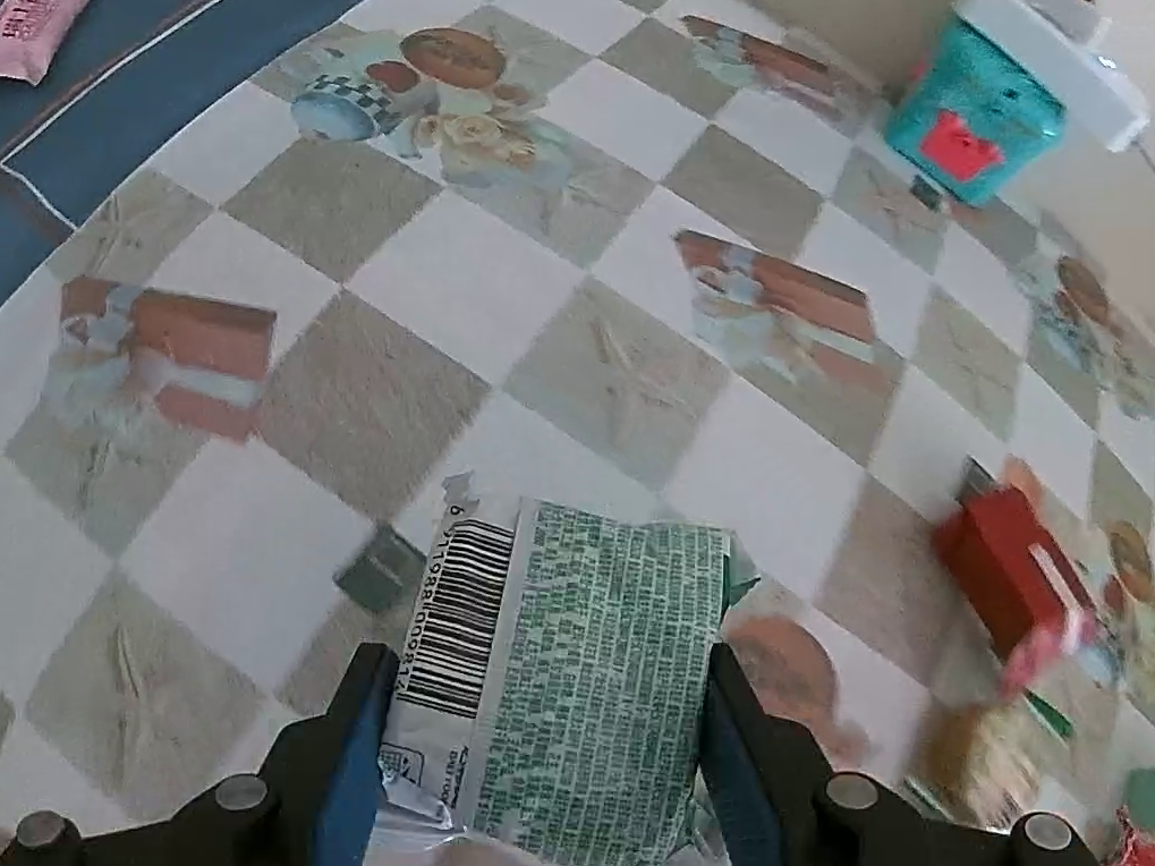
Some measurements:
> Does the green printed packet at pixel (550, 687) measure less than 4.4 inches from side to side? Return a boolean.
True
